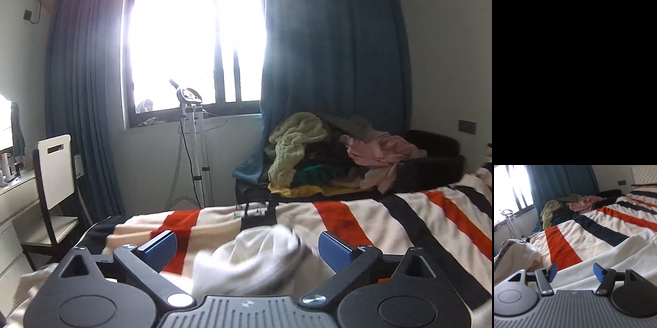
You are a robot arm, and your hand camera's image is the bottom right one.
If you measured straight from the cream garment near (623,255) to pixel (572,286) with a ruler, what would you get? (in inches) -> The segment joining the cream garment near (623,255) and pixel (572,286) has a length of 6.2 in.
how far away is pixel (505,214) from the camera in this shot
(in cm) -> The camera is separated from pixel (505,214) by 110.4 cm.
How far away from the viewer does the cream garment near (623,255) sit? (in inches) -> Seen from the camera, the cream garment near (623,255) lies at a depth of 9.1 in.
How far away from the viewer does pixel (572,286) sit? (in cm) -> Looking through the camera, pixel (572,286) is about 20.5 cm away.
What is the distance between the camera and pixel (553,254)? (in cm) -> The range from the camera to pixel (553,254) is 37.8 cm.
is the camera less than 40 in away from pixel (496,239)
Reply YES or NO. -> NO
